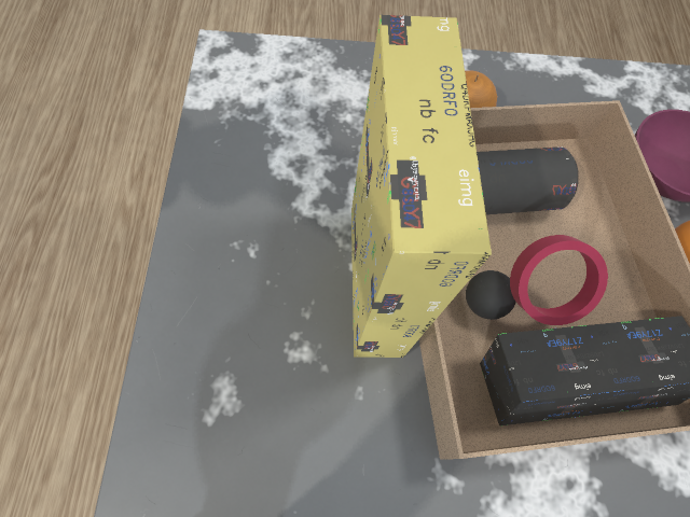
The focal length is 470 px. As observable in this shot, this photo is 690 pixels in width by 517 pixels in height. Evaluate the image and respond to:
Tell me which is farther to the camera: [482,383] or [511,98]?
[511,98]

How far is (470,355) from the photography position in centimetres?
54.2

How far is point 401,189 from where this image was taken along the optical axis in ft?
0.926

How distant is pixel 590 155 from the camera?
66.5 centimetres

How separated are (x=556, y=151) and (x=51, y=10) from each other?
2.209 metres

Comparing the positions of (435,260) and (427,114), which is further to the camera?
(427,114)

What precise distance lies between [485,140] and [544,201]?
0.136 m

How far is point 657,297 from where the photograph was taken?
57.1cm

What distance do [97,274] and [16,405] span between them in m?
0.431

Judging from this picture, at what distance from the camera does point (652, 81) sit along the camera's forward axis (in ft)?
2.407

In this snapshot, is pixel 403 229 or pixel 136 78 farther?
pixel 136 78

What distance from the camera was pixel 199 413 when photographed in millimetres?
503

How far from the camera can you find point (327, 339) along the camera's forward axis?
21.35 inches

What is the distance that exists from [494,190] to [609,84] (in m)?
0.346

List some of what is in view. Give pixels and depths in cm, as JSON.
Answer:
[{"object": "box", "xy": [414, 187], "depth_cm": 28.3}, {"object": "ball", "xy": [490, 295], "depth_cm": 51.6}]

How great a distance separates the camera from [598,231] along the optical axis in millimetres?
617

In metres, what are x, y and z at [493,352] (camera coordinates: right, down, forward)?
(0.156, 0.100, 0.496)

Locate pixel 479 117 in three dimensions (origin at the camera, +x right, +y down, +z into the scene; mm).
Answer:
(174, -182, 608)
